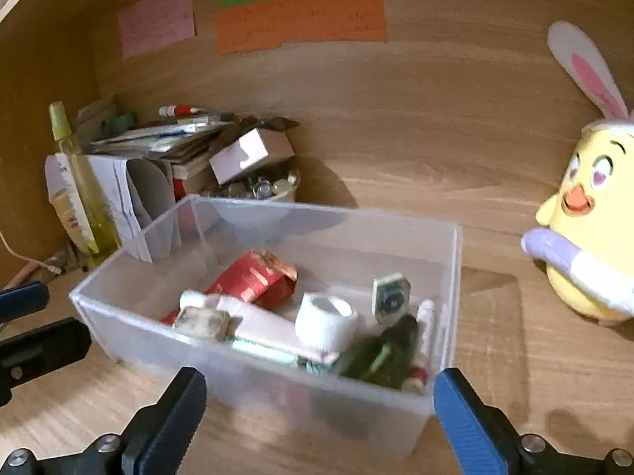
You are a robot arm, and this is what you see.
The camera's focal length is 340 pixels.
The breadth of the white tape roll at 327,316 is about 39 millimeters.
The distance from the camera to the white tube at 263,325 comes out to 246 millimeters.
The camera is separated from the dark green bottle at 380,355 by 217 millimeters.
